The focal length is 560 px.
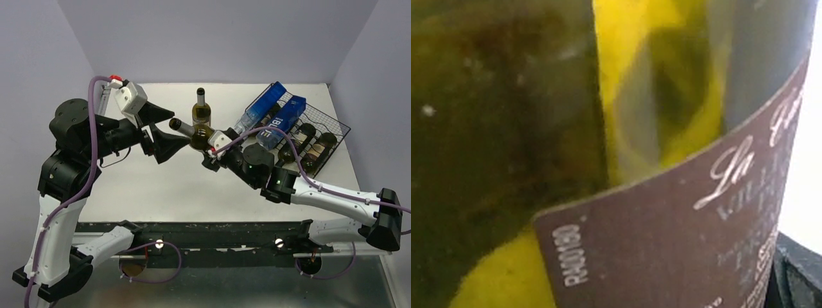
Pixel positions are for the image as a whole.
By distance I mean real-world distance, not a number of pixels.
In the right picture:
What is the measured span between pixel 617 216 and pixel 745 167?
0.016 meters

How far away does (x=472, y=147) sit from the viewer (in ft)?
0.175

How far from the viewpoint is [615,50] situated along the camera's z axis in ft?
0.167

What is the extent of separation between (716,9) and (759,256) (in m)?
0.037

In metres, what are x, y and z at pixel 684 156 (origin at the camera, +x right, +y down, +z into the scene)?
(0.007, 0.000, 0.059)

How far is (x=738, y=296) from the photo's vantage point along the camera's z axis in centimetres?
7.6

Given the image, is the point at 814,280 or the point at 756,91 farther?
the point at 814,280

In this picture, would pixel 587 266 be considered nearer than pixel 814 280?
Yes

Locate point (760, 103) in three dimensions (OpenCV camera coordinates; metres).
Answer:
(0.016, -0.006, 0.062)

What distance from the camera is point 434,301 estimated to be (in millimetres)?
66

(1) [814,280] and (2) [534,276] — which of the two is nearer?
(2) [534,276]

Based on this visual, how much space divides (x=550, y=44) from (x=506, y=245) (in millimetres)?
23

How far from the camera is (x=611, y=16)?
49 mm

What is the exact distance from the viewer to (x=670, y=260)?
6.3cm

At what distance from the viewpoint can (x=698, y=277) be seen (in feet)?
0.220

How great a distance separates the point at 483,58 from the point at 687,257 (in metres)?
0.032

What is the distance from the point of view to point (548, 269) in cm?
6.0
